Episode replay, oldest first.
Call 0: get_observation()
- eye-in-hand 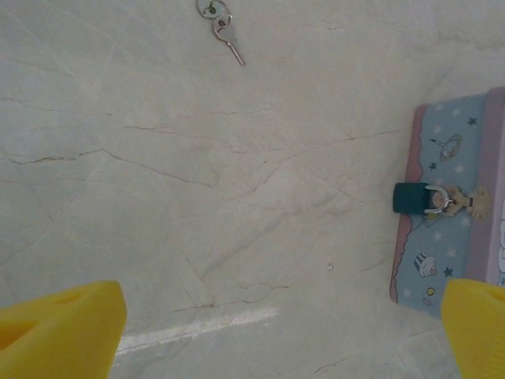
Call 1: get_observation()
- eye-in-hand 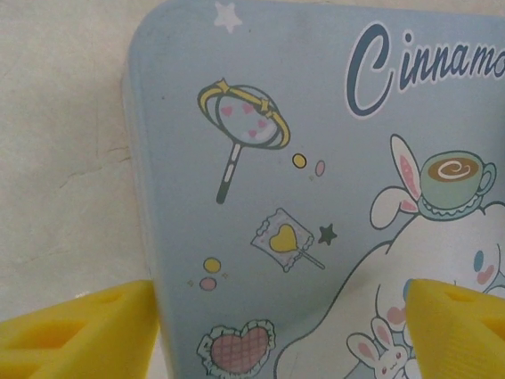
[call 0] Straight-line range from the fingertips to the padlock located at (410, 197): 0.203m.
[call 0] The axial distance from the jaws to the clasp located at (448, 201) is 0.144m.
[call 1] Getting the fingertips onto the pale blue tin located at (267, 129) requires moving 0.004m left, 0.045m up and 0.006m forward.
